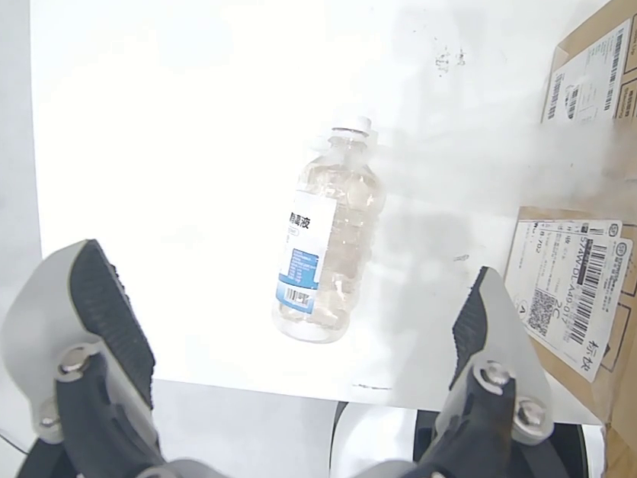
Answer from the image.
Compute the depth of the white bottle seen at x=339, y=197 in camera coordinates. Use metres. around 0.281m
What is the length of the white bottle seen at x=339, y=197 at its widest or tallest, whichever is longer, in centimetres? around 19.8cm
